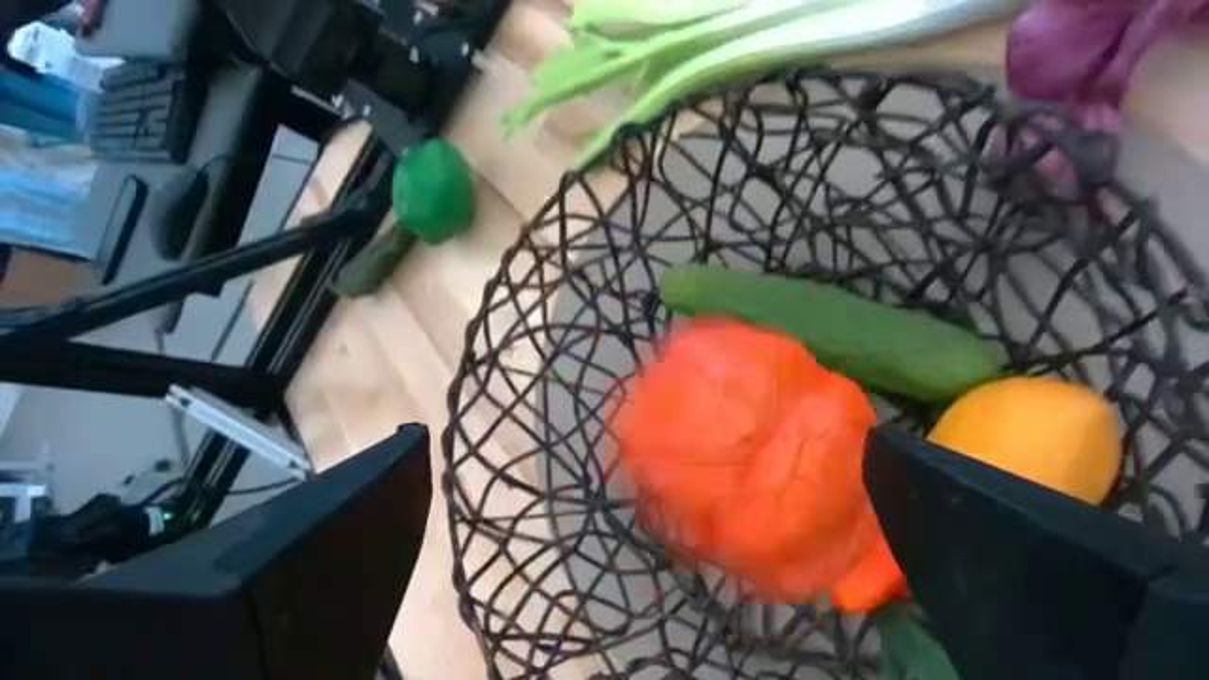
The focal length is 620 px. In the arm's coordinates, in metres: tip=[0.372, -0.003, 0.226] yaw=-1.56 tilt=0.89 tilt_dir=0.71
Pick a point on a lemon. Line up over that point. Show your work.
Lemon: at (1024, 439)
Going straight down, the gripper lands at: (926, 493)
Offset right in the image ~ 0.043 m
Offset up in the image ~ 0.015 m
Image right, in the arm's axes = (cos(yaw), sin(yaw)) = (cos(-1.56), sin(-1.56)) = (0.011, -1.000)
Image up, in the arm's axes = (-sin(yaw), cos(yaw)) = (1.000, 0.011)
Move = offset right * image right + offset up * image up = 0.043 * (0.011, -1.000) + 0.015 * (1.000, 0.011) = (0.015, -0.043) m
Goal = tip + move = (0.372, -0.003) + (0.015, -0.043) = (0.387, -0.046) m
Distance to move = sqrt(0.015**2 + (-0.043)**2) = 0.046 m
Lined up before the move (within 0.02 m)? 0.046 >= 0.02, so no
